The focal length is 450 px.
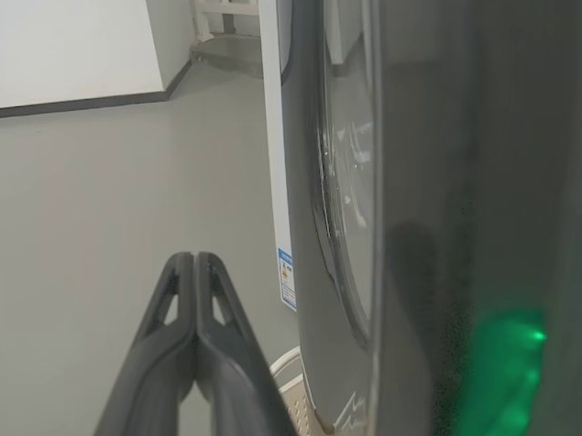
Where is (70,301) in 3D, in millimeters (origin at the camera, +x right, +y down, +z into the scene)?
(-436, 168, 822)

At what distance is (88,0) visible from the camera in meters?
1.43

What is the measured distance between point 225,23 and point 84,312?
163.5 centimetres

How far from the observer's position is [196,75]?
1979 millimetres

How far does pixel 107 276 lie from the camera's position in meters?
0.89

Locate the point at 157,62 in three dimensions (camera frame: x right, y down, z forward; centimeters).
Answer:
(-50.7, -59.8, 166.4)

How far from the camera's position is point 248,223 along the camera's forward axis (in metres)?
1.03

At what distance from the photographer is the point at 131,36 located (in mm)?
1548

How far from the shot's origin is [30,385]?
65.8 cm

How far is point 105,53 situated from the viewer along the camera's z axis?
5.125 ft

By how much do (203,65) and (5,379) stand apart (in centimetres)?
172.6

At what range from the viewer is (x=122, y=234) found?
1.01m

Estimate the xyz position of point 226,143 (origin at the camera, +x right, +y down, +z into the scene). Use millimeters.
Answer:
(-202, -234, 1403)

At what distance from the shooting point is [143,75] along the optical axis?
1.67 m

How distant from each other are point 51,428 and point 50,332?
20.8 cm

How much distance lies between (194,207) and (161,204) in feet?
0.28
